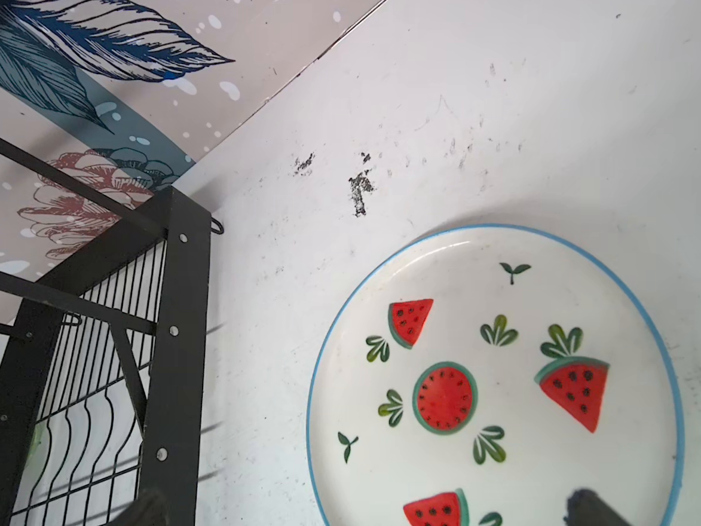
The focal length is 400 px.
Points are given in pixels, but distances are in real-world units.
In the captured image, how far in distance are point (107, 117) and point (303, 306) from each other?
40.0cm

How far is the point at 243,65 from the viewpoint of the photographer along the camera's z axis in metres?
0.53

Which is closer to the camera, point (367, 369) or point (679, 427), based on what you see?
point (679, 427)

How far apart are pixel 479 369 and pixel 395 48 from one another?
1.096ft

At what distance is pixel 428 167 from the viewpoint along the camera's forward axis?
342 mm

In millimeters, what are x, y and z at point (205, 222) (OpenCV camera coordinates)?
(-155, -40, 446)

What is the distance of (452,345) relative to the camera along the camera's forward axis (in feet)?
0.83

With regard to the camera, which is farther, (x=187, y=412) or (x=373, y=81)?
(x=373, y=81)

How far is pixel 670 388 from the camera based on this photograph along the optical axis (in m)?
0.17

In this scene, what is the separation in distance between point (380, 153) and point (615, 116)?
0.19m

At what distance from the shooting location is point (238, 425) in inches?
13.53

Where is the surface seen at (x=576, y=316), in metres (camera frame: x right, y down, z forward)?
(0.125, 0.028, 0.215)

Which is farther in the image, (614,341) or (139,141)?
(139,141)

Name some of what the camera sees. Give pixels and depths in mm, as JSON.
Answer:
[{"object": "white plate", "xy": [496, 412], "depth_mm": 220}]

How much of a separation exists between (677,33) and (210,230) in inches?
16.88

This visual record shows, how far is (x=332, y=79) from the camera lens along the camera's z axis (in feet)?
1.55

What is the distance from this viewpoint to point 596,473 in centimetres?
18.1

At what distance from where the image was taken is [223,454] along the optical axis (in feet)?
1.11
